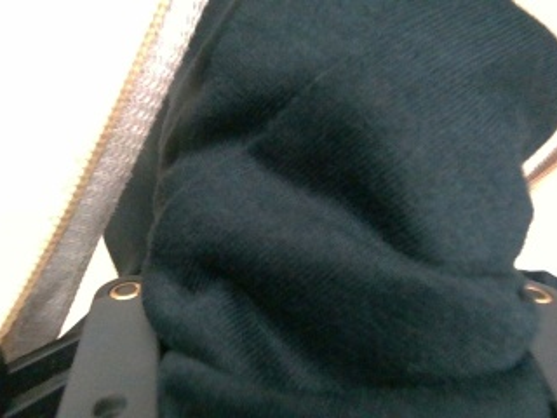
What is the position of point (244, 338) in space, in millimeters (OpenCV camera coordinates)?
(-6, 22, 63)

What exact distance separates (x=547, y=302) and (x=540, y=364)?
2.2 centimetres

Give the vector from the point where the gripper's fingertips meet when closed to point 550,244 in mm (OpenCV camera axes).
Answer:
(125, 10, 71)

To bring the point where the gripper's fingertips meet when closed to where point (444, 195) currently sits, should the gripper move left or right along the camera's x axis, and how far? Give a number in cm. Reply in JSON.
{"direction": "right", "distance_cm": 1.9}

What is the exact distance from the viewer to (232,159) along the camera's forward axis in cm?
6.8

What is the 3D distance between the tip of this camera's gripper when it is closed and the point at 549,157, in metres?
0.17

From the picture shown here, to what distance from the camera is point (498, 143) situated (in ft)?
0.20

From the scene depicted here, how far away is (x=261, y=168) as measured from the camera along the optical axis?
66mm

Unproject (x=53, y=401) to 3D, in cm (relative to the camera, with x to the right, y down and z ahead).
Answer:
(-3.9, 3.3, 6.3)

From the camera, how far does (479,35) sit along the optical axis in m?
0.06

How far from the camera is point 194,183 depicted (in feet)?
0.22

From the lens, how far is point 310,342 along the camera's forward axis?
0.06 metres

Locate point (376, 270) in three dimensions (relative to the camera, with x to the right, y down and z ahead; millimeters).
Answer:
(15, 9, 57)

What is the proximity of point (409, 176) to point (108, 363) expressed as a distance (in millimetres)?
57

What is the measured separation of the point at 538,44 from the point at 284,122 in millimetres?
44

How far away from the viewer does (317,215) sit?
0.202 ft

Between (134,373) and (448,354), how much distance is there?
49 mm

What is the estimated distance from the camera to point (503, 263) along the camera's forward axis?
0.205 ft

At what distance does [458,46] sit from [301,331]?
0.05 meters

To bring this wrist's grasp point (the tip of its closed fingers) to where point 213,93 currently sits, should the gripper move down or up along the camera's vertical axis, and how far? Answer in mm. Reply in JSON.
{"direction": "up", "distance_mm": 28}

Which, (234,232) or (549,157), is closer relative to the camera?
(234,232)

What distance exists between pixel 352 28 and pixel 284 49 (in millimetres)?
11

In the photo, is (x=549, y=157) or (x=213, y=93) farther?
(x=549, y=157)

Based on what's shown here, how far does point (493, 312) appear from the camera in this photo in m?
0.06
